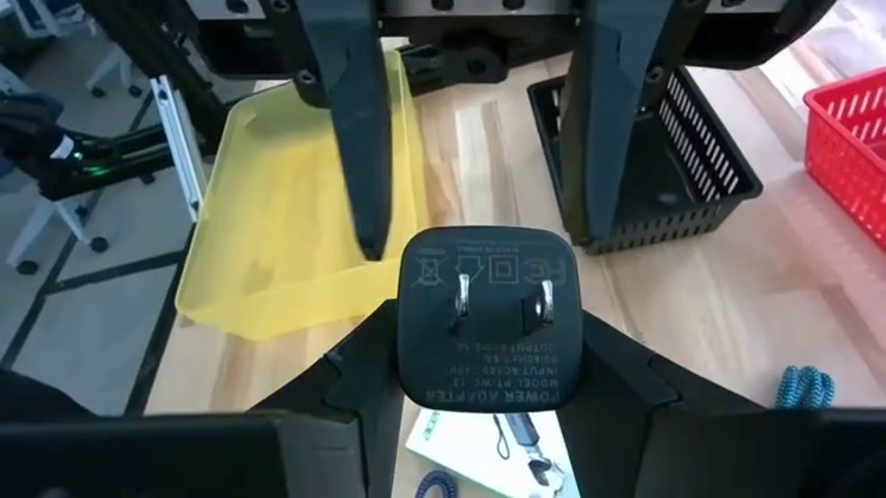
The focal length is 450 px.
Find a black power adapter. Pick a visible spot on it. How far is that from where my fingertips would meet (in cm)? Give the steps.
Where the fingertips would meet: pixel (484, 322), depth ≈ 10.9 cm
Black power adapter: pixel (482, 325), depth ≈ 7.7 cm
Forward = object depth − fingertip depth = 7.7 − 10.9 = -3.2 cm
Right of the fingertips ≈ -0.3 cm
Down from the fingertips ≈ -0.5 cm
Straight-line distance = √(forward² + right² + down²) = √((-3.2)² + (-0.3)² + (-0.5)²) = 3.3 cm
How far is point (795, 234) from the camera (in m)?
0.29
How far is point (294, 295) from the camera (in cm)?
30.5
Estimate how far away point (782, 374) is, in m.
0.24
